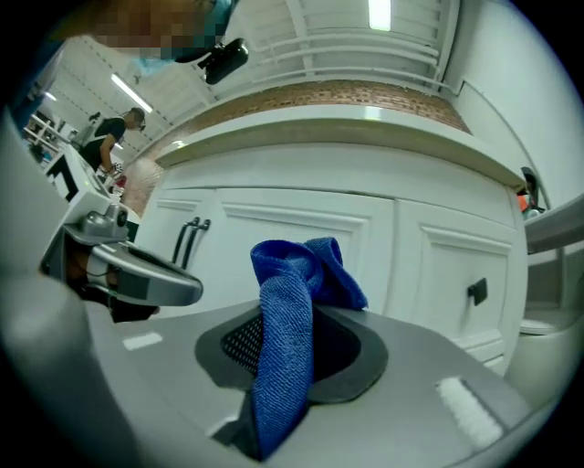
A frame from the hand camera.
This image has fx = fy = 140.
What depth does the camera see the surface at [238, 286] at in millimeters? Return JSON. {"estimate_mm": 176}
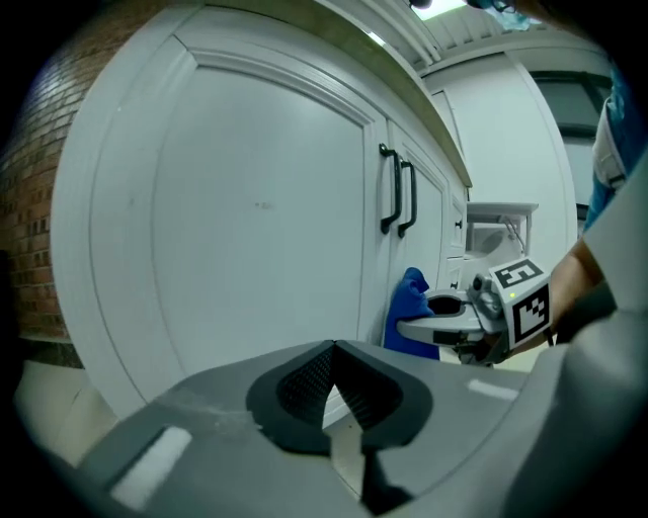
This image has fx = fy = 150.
What depth does the camera see the cloth located at [410, 310] at in millimeters? Return JSON. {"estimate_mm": 178}
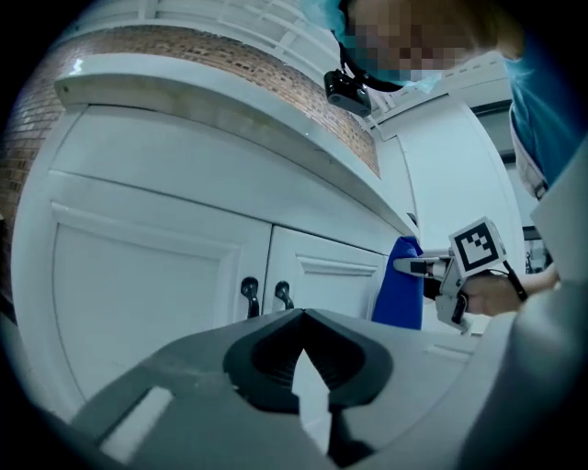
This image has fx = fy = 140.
What depth does the camera see the cloth located at [397, 296] at in millimeters? Return JSON. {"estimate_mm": 233}
